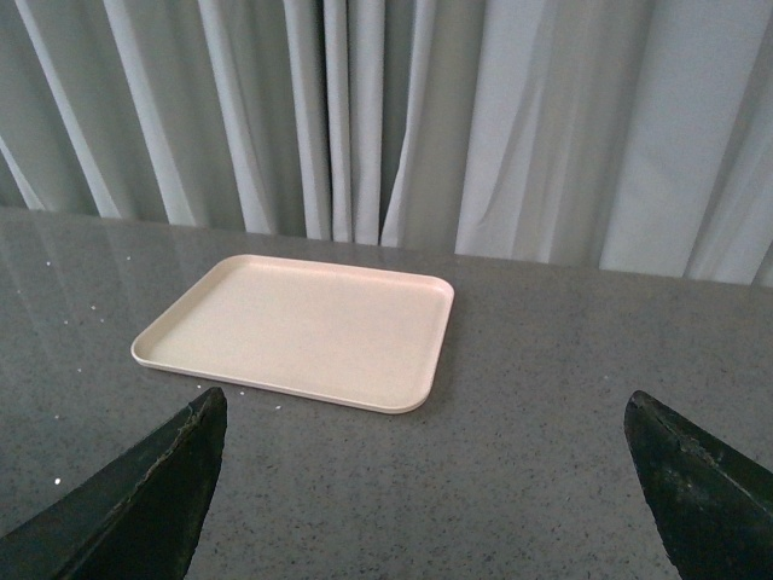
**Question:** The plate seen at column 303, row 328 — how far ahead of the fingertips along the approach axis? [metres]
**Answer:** Looks like 0.365 m.

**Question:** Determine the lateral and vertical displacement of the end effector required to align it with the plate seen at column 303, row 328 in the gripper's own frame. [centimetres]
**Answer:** The gripper should go 10.1 cm left and 22.6 cm down.

